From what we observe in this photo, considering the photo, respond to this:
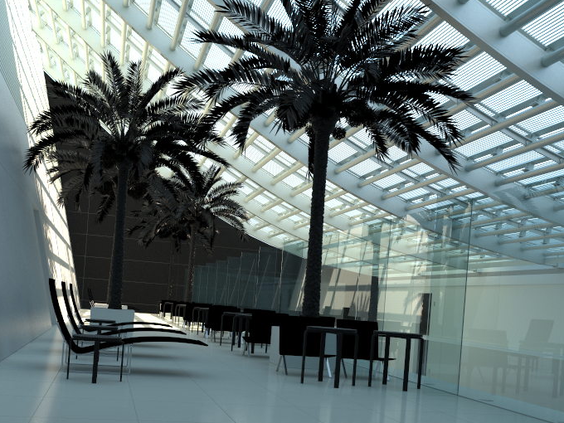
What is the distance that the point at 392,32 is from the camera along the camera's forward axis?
1259 centimetres

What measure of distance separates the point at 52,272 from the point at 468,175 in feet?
41.6

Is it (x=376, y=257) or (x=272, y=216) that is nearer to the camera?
(x=376, y=257)

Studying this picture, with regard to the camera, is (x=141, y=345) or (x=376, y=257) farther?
(x=141, y=345)

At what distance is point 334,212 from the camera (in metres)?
30.7

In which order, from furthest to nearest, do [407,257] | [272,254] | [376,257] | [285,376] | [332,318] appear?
[272,254] → [332,318] → [376,257] → [407,257] → [285,376]

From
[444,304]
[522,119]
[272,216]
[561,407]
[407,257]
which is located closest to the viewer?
[561,407]

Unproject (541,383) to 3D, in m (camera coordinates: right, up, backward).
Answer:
(2.82, -1.86, -7.65)

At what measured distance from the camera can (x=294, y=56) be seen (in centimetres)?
1259

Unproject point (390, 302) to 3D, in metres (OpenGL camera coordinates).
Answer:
(1.82, -1.52, -12.07)

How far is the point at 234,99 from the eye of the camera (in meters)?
13.4

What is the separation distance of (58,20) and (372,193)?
17.1 metres

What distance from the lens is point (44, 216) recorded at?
2278cm

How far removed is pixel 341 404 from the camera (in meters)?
7.66

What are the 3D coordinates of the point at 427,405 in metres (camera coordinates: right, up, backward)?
(1.67, -2.22, -8.05)

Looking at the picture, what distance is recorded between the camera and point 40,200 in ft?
72.5

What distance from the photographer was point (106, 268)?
41244mm

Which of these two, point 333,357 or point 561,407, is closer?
point 561,407

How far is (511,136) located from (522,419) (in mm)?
10385

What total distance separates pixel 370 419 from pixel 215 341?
11139 millimetres

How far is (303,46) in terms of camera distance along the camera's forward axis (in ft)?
38.9

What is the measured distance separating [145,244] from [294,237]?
27.5ft

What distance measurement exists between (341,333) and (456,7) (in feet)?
22.1
